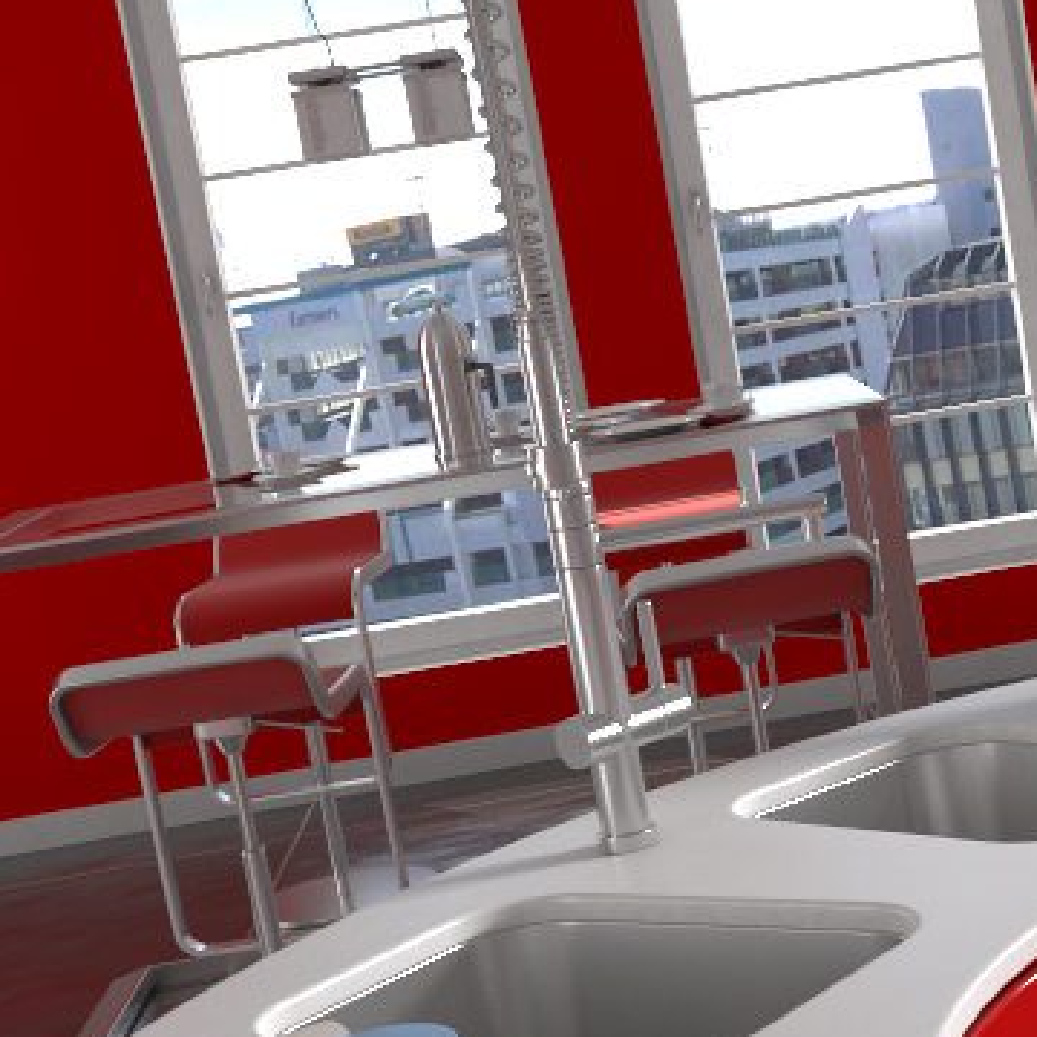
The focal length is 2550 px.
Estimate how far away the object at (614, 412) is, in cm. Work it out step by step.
Opposite edges: (572, 420), (666, 405)
Actual span ≈ 18.9 cm
Span in the image = sqrt((666 - 572)^2 + (420 - 405)^2) = 95 px
Depth = focal length * actual span / span in the image = 2550 * 18.9 / 95 = 507.3 cm
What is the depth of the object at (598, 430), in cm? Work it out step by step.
Opposite edges: (517, 432), (622, 430)
Actual span ≈ 19.7 cm
Span in the image = sqrt((622 - 517)^2 + (432 - 430)^2) = 105 px
Depth = focal length * actual span / span in the image = 2550 * 19.7 / 105 = 478.4 cm
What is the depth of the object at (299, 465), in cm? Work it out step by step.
Opposite edges: (248, 474), (348, 463)
Actual span ≈ 19.7 cm
Span in the image = sqrt((348 - 248)^2 + (474 - 463)^2) = 101 px
Depth = focal length * actual span / span in the image = 2550 * 19.7 / 101 = 497.4 cm
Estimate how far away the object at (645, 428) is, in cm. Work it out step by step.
Opposite edges: (579, 432), (694, 415)
Actual span ≈ 20.9 cm
Span in the image = sqrt((694 - 579)^2 + (432 - 415)^2) = 116 px
Depth = focal length * actual span / span in the image = 2550 * 20.9 / 116 = 459.4 cm
